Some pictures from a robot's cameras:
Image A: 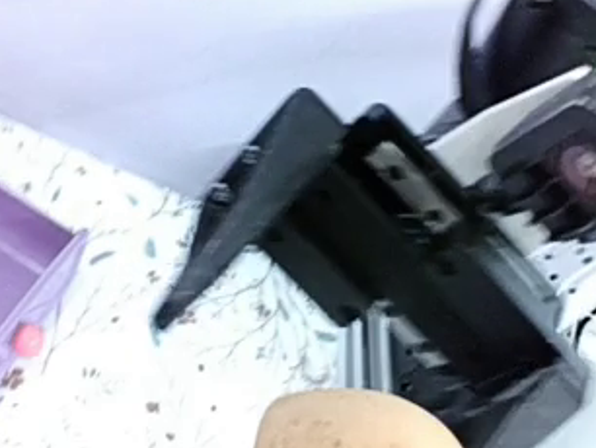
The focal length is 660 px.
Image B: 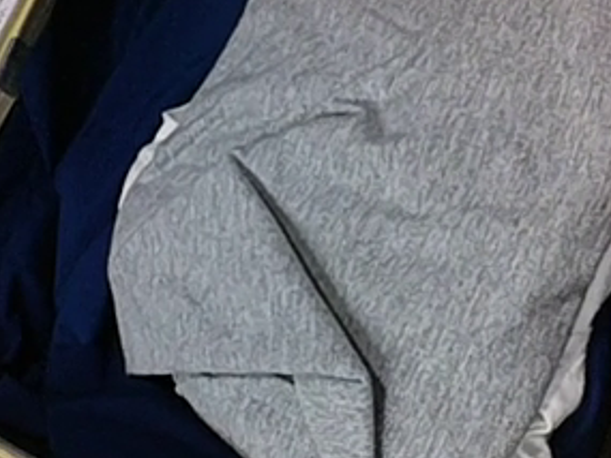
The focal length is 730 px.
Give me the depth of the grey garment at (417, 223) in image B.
22.6 cm
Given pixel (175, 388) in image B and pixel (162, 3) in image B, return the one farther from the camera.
pixel (162, 3) in image B
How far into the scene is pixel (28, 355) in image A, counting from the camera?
41.3 cm
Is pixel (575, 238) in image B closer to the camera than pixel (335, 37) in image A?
yes
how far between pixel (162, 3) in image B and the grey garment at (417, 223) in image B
25.2 cm
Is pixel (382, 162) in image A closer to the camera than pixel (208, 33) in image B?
yes
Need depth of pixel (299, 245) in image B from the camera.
25.1 cm
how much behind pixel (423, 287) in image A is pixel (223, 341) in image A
32.8 cm
